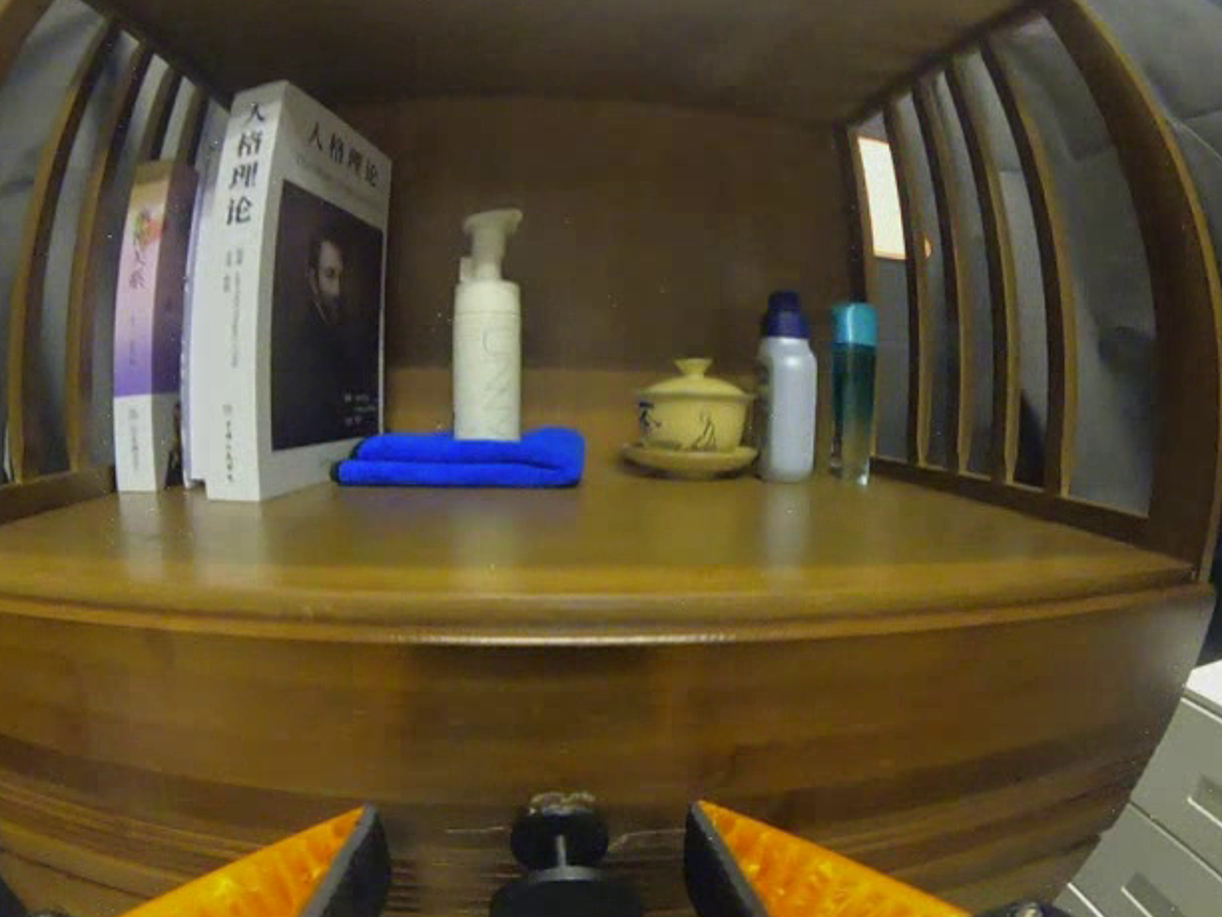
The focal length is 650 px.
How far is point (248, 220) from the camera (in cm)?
26.7
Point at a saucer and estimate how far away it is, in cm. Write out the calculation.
Position in the image: (694, 463)
Edge pixels: (628, 458), (752, 461)
Size in pixels = √((752 - 628)² + (461 - 458)²) = 124 px
Real size ≈ 7.8 cm
Distance = focal length × real size / size in pixels = 650 × 7.8 / 124 = 40.9 cm
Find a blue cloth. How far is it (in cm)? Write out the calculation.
Position in the image: (409, 459)
Edge pixels: (353, 457), (583, 457)
Size in pixels = 583 - 353 = 230 px
Real size ≈ 13.1 cm
Distance = focal length × real size / size in pixels = 650 × 13.1 / 230 = 37.0 cm
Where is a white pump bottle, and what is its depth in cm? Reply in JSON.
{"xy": [489, 300], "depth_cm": 37.5}
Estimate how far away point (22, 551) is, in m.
0.197
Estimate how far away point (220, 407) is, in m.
0.297
